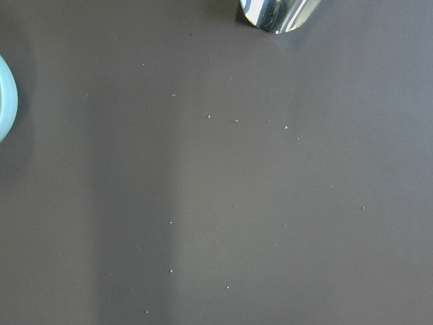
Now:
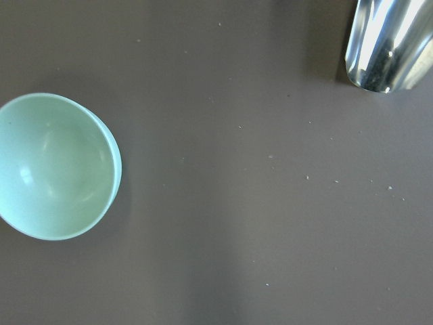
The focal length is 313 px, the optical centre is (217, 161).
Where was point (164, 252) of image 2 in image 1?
[69, 192]
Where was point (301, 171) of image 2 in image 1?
[203, 110]
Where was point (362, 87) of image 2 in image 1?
[260, 27]
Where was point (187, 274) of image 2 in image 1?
[92, 214]
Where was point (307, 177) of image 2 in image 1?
[209, 116]
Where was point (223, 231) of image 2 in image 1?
[128, 169]
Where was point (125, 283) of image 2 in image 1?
[30, 223]
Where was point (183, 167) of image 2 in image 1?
[87, 104]
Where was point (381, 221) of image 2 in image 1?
[278, 159]
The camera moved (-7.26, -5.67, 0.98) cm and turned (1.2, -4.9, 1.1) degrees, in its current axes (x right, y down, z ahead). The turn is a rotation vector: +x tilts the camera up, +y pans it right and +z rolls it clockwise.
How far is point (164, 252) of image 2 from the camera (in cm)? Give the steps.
Match in image 1: (69, 192)
Lens distortion: small
Without the rotation = (69, 192) rotated by (-1.2, 4.9, -1.1) degrees = (101, 200)
Parallax in x = 101 - 164 = -63 px
Pixels from centre = 101 - 217 = -116 px
Depth = (focal length * move right - pixels from centre * move ahead) / parallax = (313 * (-7.26) - (-116) * 0.98) / (-63) = (-2272.38 - (-113.68)) / (-63) = -2158.7 / (-63) = 34.3 cm
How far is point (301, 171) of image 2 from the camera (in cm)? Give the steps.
Match in image 1: (203, 110)
Lens distortion: small
Without the rotation = (203, 110) rotated by (-1.2, 4.9, -1.1) degrees = (229, 117)
Parallax in x = 229 - 301 = -72 px
Pixels from centre = 229 - 217 = 12 px
Depth = (focal length * move right - pixels from centre * move ahead) / parallax = (313 * (-7.26) - 12 * 0.98) / (-72) = (-2272.38 - 11.76) / (-72) = -2284.14 / (-72) = 31.7 cm
